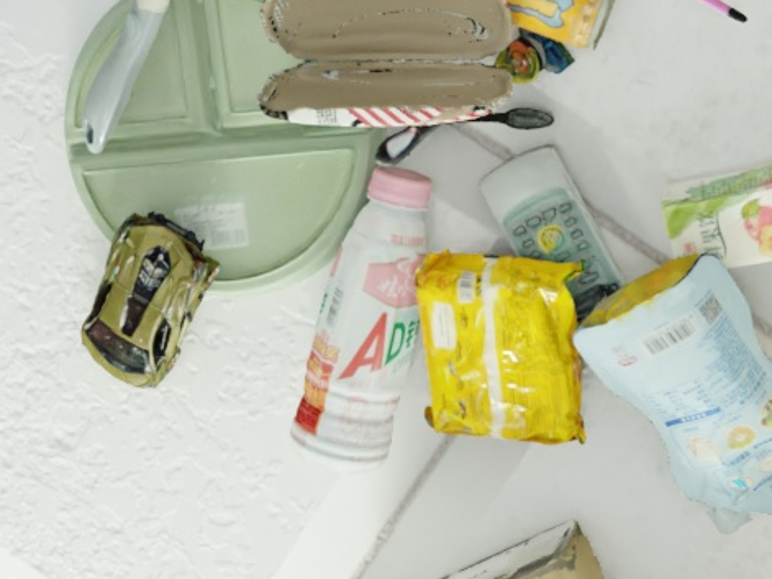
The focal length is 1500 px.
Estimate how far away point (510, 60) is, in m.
0.950
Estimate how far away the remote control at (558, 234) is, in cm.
98.3
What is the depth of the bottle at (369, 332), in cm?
99.1
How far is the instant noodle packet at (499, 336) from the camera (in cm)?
97.3
